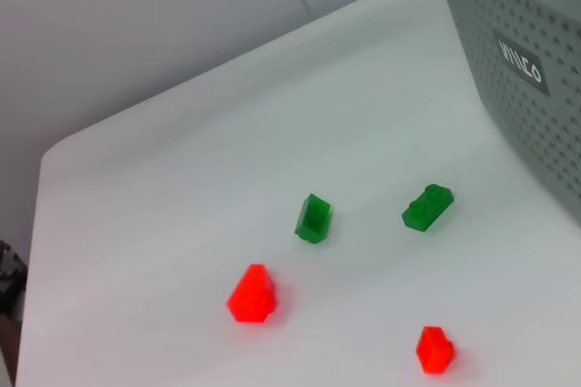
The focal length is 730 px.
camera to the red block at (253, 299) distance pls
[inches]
16.7
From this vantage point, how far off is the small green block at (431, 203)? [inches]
17.6
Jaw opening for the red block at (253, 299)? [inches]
1.0
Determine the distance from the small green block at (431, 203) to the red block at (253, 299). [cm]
12.0
